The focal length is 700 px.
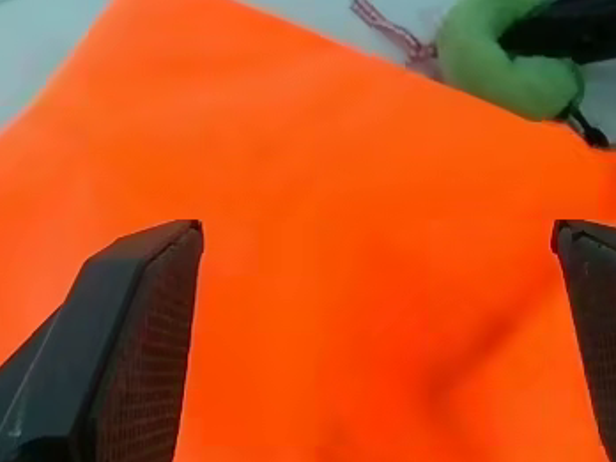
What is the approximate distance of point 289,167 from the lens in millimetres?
202

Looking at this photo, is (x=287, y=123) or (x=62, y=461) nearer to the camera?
(x=62, y=461)

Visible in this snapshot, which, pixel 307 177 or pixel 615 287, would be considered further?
pixel 307 177

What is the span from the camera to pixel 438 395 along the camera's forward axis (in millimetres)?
159

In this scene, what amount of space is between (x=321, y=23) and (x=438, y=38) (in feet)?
0.16

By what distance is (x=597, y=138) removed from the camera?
0.768 feet

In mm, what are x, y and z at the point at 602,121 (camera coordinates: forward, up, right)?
(244, 39, 104)

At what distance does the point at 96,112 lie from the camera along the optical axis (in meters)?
0.21

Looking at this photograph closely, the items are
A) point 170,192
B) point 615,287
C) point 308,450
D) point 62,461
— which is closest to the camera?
point 62,461

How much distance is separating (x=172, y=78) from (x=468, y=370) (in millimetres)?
131

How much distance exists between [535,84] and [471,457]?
0.446ft

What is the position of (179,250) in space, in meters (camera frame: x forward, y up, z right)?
(0.091, -0.002, -0.017)

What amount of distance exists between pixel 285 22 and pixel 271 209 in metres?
0.08

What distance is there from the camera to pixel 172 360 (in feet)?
0.28

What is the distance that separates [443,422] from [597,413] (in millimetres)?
65

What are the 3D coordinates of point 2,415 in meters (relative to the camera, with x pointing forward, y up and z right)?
(0.064, -0.017, -0.028)

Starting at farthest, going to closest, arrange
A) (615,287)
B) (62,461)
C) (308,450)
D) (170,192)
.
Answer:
(170,192)
(308,450)
(615,287)
(62,461)

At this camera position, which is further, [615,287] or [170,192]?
[170,192]

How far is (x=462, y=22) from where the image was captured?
247 millimetres

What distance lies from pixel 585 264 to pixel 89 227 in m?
0.13

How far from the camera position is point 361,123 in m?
0.21

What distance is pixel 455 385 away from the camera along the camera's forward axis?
16.0cm

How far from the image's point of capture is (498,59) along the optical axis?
9.39 inches
